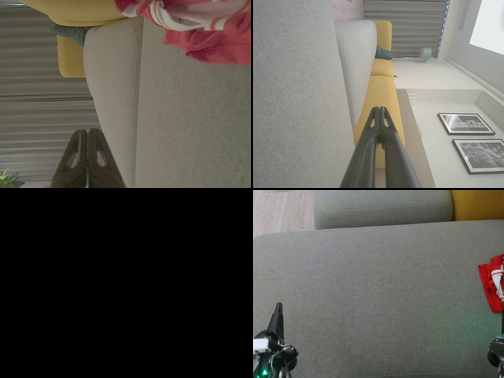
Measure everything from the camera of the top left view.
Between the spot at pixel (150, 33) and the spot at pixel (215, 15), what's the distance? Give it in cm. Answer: I get 22.1 centimeters.
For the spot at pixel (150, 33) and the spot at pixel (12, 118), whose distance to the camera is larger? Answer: The more distant is the spot at pixel (12, 118).
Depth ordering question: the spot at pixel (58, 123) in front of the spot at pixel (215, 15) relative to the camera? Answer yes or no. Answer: No
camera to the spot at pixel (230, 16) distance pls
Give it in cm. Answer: Maybe 14.0 centimeters.
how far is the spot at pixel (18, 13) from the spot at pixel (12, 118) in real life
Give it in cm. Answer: It comes to 165.8 centimeters.
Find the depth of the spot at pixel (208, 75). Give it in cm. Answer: Depth: 21.2 centimeters.
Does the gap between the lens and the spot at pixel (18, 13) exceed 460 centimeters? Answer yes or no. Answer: No
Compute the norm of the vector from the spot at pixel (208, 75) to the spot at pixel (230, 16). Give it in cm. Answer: About 7.8 centimeters.
